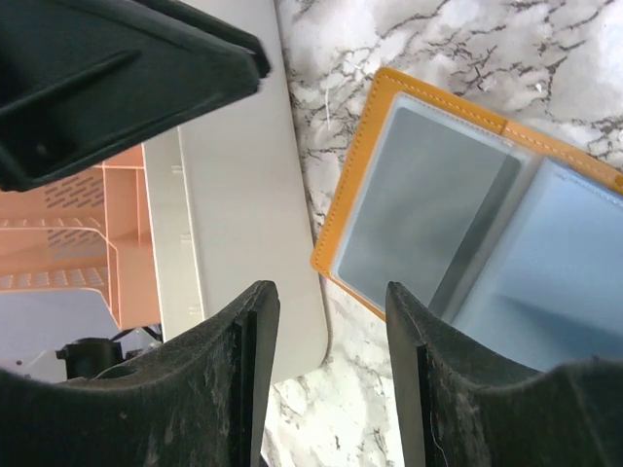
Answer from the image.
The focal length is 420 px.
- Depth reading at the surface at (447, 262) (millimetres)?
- 165 millimetres.
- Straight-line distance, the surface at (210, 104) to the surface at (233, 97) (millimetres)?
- 8 millimetres.
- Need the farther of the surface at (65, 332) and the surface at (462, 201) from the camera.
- The surface at (65, 332).
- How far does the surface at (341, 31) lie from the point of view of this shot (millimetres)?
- 245 millimetres.
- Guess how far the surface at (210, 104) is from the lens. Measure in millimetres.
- 135 millimetres.
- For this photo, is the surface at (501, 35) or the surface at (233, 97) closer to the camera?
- The surface at (233, 97).
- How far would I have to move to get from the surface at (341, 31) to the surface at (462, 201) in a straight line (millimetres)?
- 144 millimetres.
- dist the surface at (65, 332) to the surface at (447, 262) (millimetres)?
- 799 millimetres.
